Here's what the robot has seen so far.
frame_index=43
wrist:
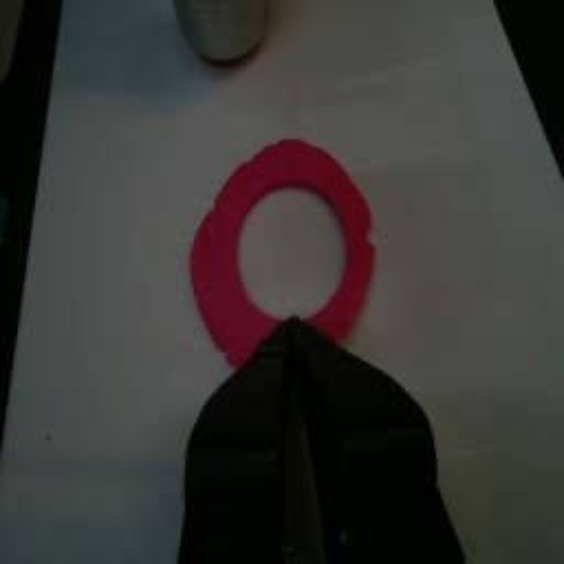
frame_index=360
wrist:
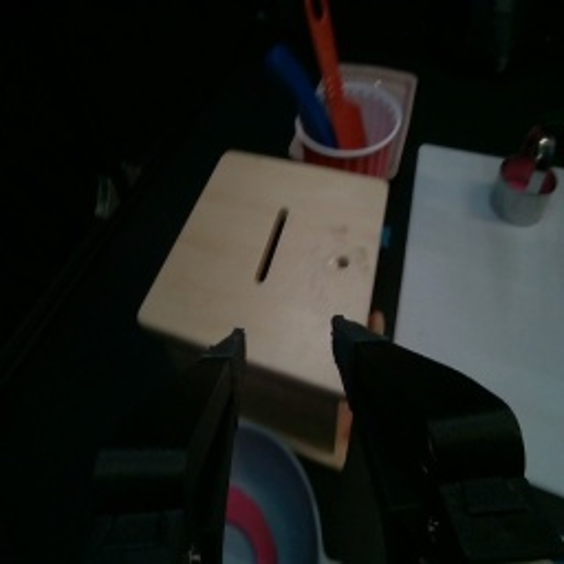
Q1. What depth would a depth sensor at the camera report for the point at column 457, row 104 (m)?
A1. 0.555 meters

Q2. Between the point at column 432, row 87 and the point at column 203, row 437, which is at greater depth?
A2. the point at column 432, row 87

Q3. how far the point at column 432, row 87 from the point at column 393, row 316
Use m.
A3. 0.386 meters

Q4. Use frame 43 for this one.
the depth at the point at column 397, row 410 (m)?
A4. 0.077 meters

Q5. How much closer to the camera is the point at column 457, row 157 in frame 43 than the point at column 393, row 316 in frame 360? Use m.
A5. 0.208 meters

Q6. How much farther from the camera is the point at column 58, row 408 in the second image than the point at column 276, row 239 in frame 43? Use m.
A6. 0.199 meters

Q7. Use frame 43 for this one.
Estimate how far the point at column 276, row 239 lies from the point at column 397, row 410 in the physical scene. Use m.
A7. 0.091 meters

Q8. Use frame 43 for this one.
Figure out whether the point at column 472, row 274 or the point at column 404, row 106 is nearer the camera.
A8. the point at column 472, row 274

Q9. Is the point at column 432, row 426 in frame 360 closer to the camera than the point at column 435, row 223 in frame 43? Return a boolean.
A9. true

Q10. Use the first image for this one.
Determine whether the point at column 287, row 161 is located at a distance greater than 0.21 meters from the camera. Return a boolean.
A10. false

